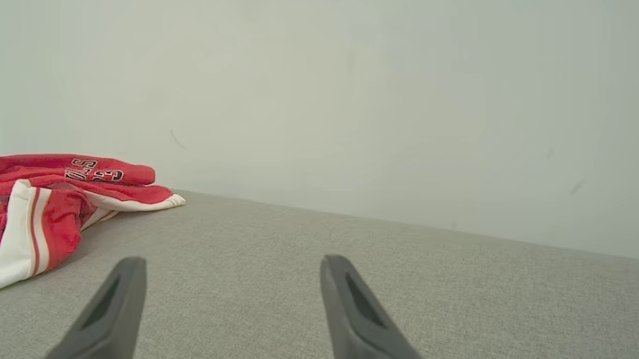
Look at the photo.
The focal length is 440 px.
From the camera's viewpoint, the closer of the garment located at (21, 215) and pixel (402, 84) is the garment located at (21, 215).
